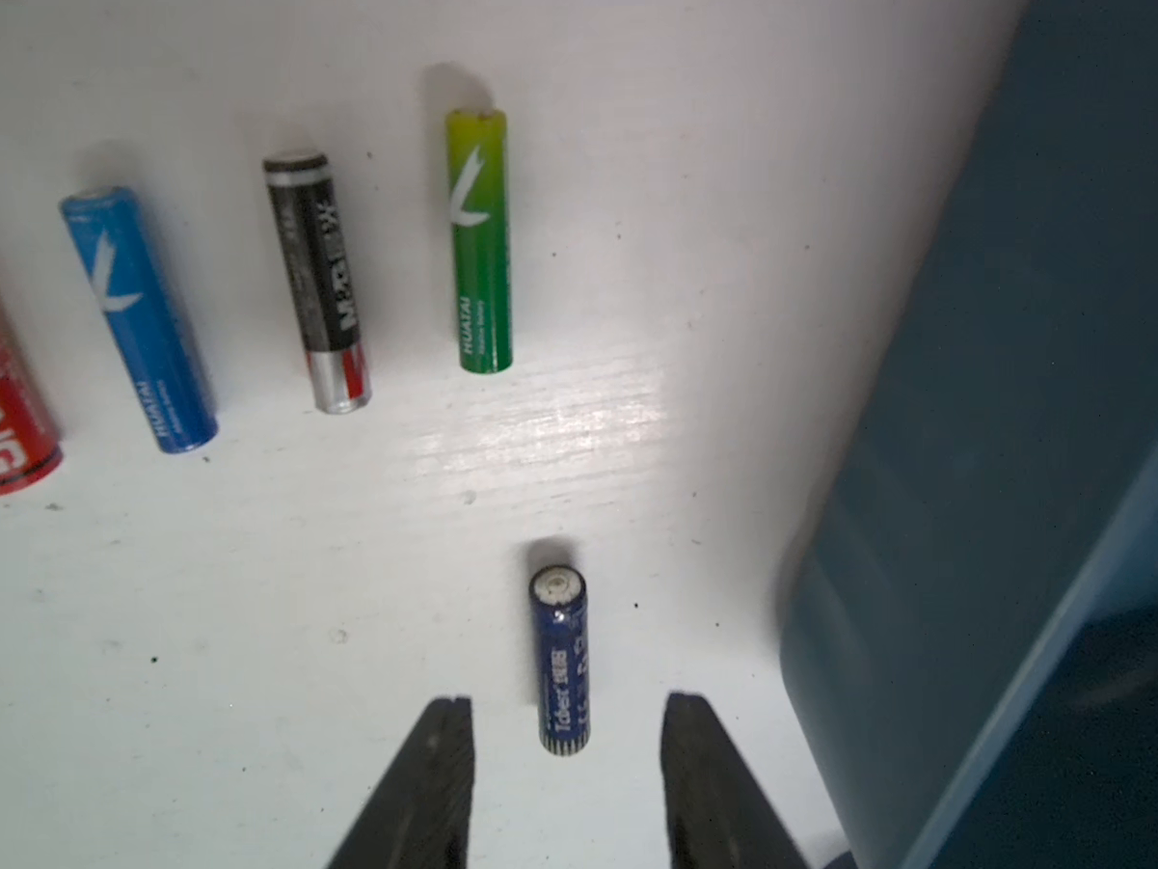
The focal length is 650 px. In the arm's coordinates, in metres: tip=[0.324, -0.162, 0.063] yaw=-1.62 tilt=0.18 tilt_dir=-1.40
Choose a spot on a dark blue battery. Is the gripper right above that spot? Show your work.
Dark blue battery: at (560, 603)
Going straight down, the gripper lands at: (533, 496)
Offset right in the image ≈ 0.004 m
Offset up in the image ≈ -0.019 m
Image right, in the arm's axes = (cos(yaw), sin(yaw)) = (cos(-1.62), sin(-1.62)) = (-0.049, -0.999)
Image up, in the arm's axes = (-sin(yaw), cos(yaw)) = (0.999, -0.049)
Move = offset right × image right + offset up × image up = 0.004 × (-0.049, -0.999) + (-0.019) × (0.999, -0.049) = (-0.019, -0.003) m
Target = tip + move = (0.324, -0.162) + (-0.019, -0.003) = (0.305, -0.165) m
Length of the move = √((-0.019)² + (-0.003)²) = 0.019 m
Lined up (within 0.02 m)? 0.019 < 0.02, so yes
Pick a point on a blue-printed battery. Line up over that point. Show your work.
Blue-printed battery: at (104, 217)
Going straight down, the gripper lands at: (533, 496)
Offset right in the image ≈ -0.064 m
Offset up in the image ≈ 0.064 m
Image right, in the arm's axes = (cos(yaw), sin(yaw)) = (cos(-1.62), sin(-1.62)) = (-0.049, -0.999)
Image up, in the arm's axes = (-sin(yaw), cos(yaw)) = (0.999, -0.049)
Move = offset right × image right + offset up × image up = -0.064 × (-0.049, -0.999) + 0.064 × (0.999, -0.049) = (0.067, 0.061) m
Target = tip + move = (0.324, -0.162) + (0.067, 0.061) = (0.391, -0.101) m
Length of the move = √(0.067² + 0.061²) = 0.091 m
Lined up already (within 0.02 m)? 0.091 ≥ 0.02, so no
